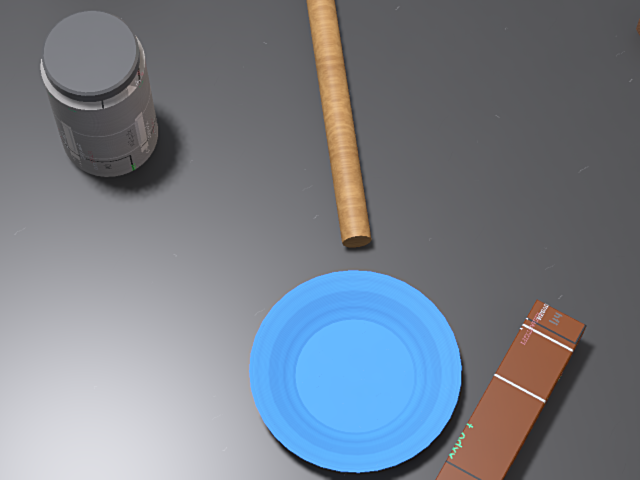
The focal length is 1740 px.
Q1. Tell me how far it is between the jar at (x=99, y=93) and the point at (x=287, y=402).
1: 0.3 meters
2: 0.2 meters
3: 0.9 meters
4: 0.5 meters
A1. 1

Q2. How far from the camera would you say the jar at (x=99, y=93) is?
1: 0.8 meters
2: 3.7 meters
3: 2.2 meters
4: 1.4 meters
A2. 4

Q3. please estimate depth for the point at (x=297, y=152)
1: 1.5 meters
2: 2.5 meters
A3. 1

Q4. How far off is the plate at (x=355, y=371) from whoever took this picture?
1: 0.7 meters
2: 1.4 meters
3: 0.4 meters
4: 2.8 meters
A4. 2

